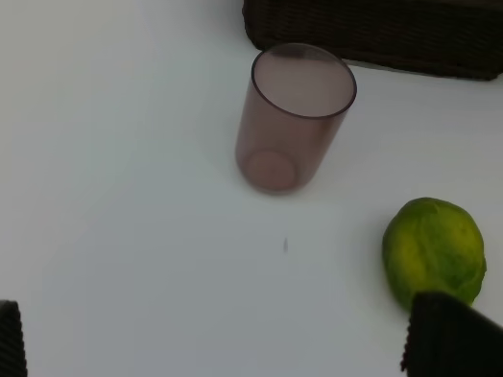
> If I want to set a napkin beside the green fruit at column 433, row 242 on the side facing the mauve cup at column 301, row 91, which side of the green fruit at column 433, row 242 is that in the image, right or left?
left
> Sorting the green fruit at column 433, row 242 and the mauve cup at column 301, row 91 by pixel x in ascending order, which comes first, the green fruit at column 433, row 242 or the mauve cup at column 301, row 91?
the mauve cup
